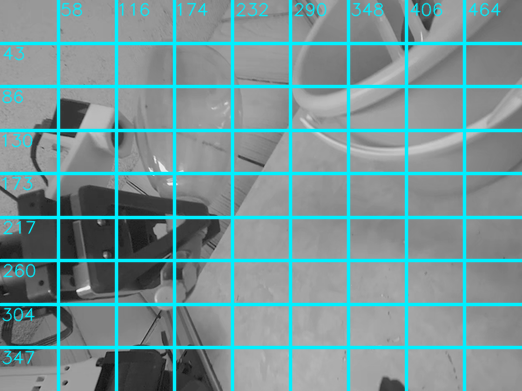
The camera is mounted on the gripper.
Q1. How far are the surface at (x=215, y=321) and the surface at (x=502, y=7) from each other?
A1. 51 cm

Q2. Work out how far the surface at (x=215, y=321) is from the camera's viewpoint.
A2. 50 cm

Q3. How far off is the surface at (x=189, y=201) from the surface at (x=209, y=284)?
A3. 40 cm

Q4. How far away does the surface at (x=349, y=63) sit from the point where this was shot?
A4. 31 cm

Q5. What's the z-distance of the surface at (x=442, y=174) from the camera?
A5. 24 cm

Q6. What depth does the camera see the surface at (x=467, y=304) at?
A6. 22 cm

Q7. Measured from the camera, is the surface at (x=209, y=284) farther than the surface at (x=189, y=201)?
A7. Yes

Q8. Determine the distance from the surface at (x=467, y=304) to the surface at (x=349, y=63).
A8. 26 cm

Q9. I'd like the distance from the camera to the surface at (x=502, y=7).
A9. 15 cm

